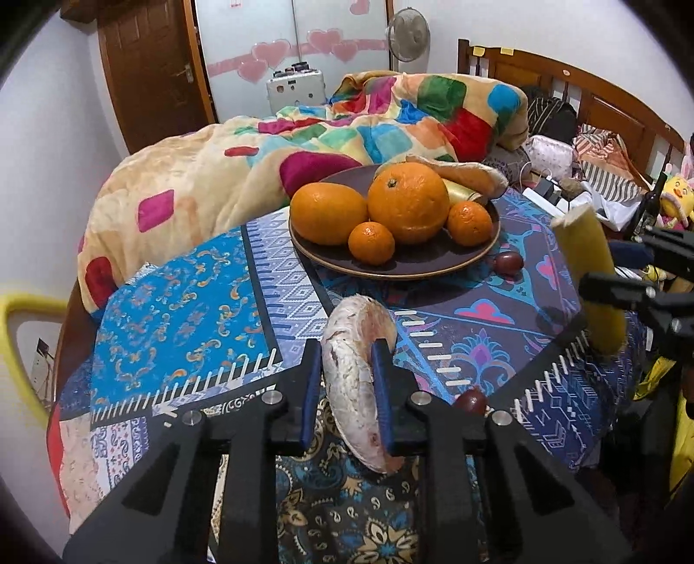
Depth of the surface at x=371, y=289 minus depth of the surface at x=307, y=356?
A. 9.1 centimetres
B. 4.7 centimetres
A
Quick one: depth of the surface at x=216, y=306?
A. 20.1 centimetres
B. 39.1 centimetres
A
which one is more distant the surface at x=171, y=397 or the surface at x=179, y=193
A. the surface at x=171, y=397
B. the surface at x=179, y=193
B
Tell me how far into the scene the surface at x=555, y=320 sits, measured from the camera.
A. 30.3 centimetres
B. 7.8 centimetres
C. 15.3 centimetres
C
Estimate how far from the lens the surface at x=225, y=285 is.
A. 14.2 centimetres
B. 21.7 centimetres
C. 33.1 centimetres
B
